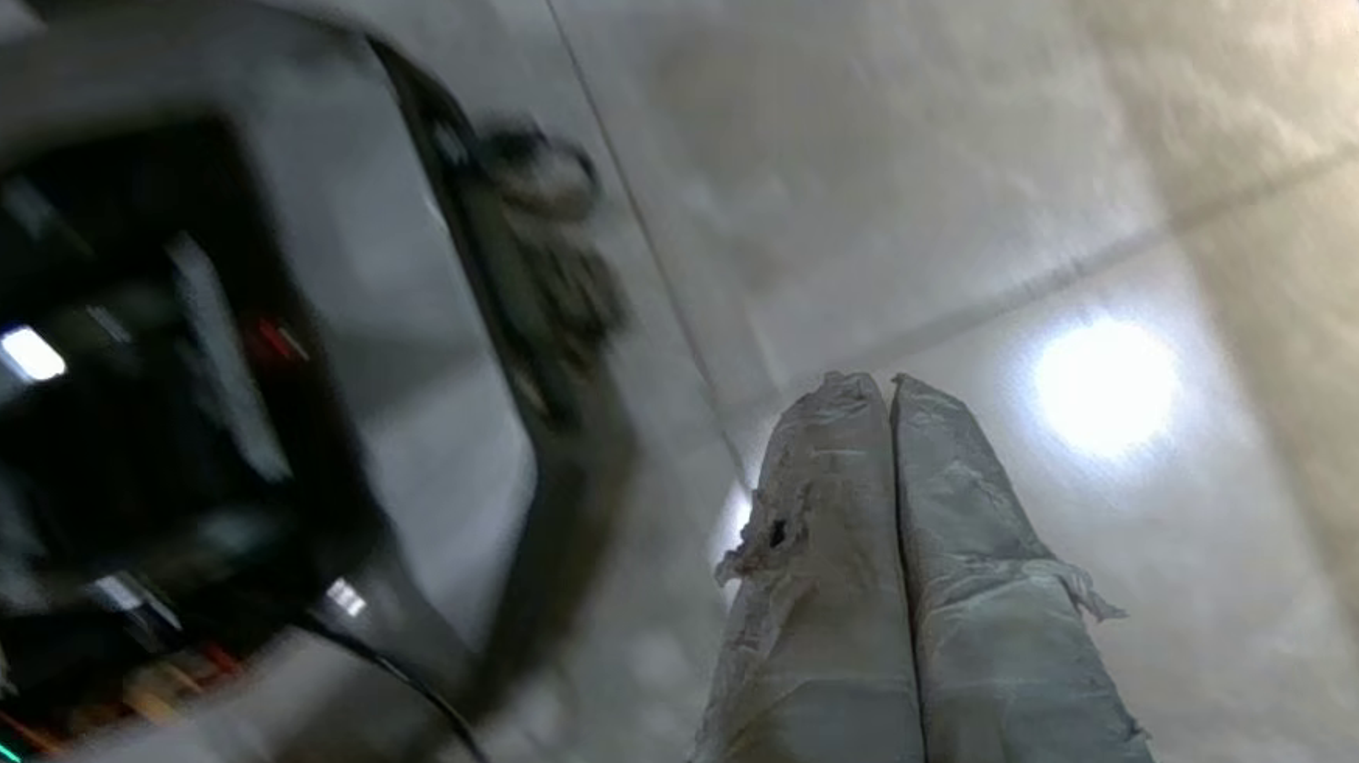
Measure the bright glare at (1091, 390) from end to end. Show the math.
Real size ~ 9.1 cm
Edges: (1039, 404), (1176, 370)
Apparent size = sqrt((1176 - 1039)**2 + (404 - 370)**2) = 141 px
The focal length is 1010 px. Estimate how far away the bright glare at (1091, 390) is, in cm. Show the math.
Distance from the camera = focal length * real size / apparent size = 1010 * 9.1 / 141 = 65.2 cm
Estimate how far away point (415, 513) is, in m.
0.509
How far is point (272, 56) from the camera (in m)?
0.522
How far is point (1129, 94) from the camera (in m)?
0.657
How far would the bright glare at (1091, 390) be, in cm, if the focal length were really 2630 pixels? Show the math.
Distance from the camera = focal length * real size / apparent size = 2630 * 9.1 / 141 = 169.7 cm
